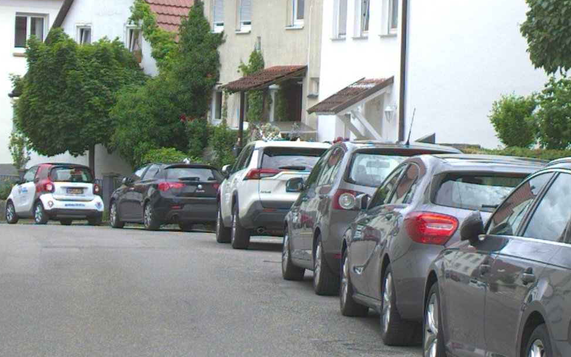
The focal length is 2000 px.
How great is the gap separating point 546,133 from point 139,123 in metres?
20.8

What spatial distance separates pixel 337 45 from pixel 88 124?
10.8m

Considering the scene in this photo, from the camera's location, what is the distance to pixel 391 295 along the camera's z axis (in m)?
14.8

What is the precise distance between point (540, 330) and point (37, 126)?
47.2 m

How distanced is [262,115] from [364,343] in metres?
35.4

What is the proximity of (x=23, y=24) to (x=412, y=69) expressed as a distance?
26.7 metres

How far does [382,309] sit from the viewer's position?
666 inches

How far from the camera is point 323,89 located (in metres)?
46.5

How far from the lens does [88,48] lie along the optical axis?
178 feet

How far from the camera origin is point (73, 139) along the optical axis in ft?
180

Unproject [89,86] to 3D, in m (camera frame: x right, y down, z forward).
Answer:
(-5.32, -2.49, 54.24)

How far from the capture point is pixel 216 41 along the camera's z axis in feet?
170

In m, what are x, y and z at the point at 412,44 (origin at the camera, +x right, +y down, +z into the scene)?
(2.59, -2.73, 41.09)

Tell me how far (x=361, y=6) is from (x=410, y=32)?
127 inches

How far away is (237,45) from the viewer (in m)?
51.1

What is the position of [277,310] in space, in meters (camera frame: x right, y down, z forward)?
(-0.08, 1.15, 17.64)

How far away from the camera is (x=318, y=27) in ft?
154

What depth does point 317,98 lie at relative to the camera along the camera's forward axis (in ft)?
154
